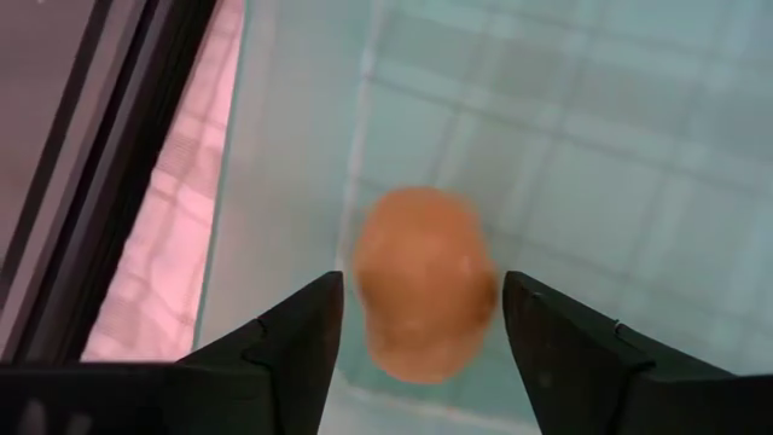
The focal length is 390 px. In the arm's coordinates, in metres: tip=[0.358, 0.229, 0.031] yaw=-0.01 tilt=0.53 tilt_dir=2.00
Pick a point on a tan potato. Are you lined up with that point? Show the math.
Tan potato: at (425, 273)
Going straight down, the gripper lands at: (426, 289)
Offset right in the image: about 0.002 m
Offset up in the image: about 0.005 m
Image right, in the arm's axes = (cos(yaw), sin(yaw)) = (cos(-0.01), sin(-0.01)) = (1.000, -0.010)
Image up, in the arm's axes = (-sin(yaw), cos(yaw)) = (0.010, 1.000)
Move = offset right * image right + offset up * image up = 0.002 * (1.000, -0.010) + 0.005 * (0.010, 1.000) = (0.002, 0.005) m
Target = tip + move = (0.358, 0.229) + (0.002, 0.005) = (0.360, 0.234) m
Distance to move = sqrt(0.002^2 + 0.005^2) = 0.005 m
Lined up (within 0.02 m)? 0.005 < 0.02, so yes
